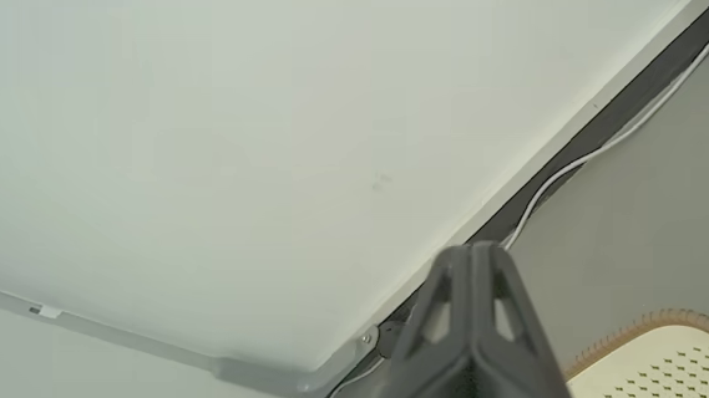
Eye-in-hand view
> The surface at x=598, y=98 or the surface at x=267, y=368, farther from camera? Reply in plain English.
Looks like the surface at x=267, y=368.
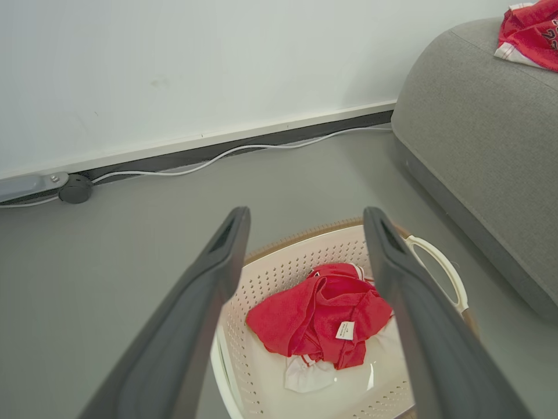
> The surface at x=438, y=211 or the surface at x=22, y=116, farther from camera? Reply in plain English.
Looks like the surface at x=438, y=211.
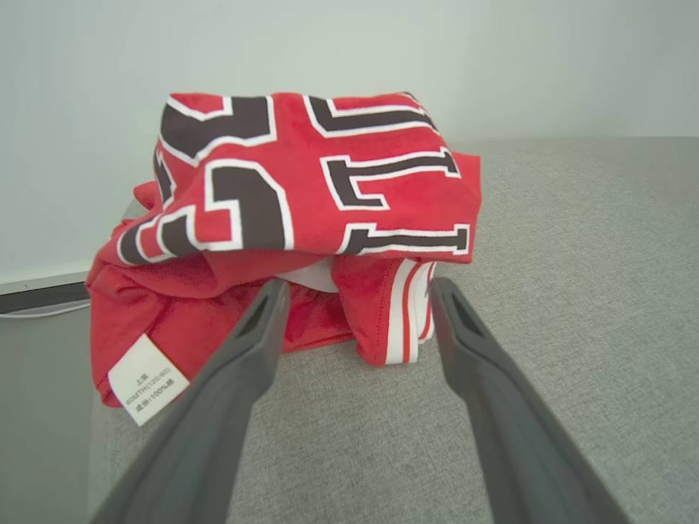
> The surface at x=593, y=41 or the surface at x=618, y=326, farther from camera? Reply in plain English.
Looks like the surface at x=593, y=41.
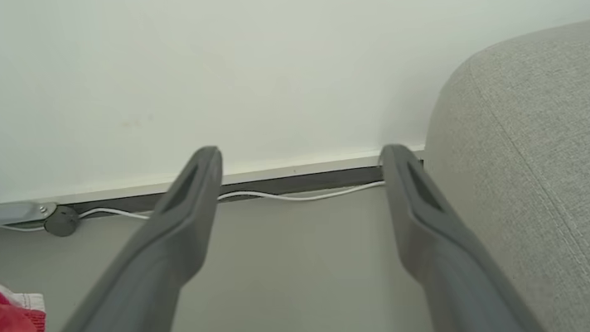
> The surface at x=569, y=275 or the surface at x=117, y=31, farther from camera? Reply in plain English.
Looks like the surface at x=117, y=31.
